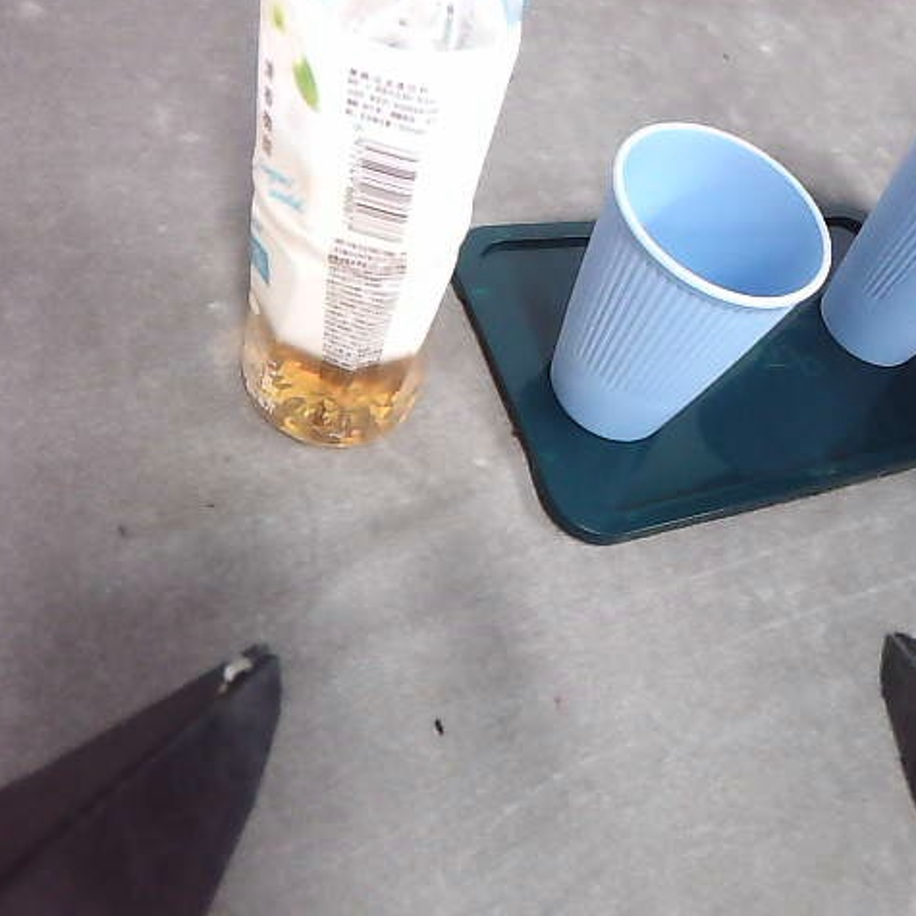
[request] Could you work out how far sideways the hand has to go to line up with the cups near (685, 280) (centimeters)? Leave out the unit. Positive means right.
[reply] +3.2
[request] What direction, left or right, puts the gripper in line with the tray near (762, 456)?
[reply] right
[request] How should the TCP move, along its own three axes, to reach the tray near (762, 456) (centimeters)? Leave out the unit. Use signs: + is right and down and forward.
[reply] [+8.0, +6.9, +26.7]
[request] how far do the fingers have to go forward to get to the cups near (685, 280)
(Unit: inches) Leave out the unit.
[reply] 7.0
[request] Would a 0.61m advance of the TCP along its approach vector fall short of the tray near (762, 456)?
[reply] No.
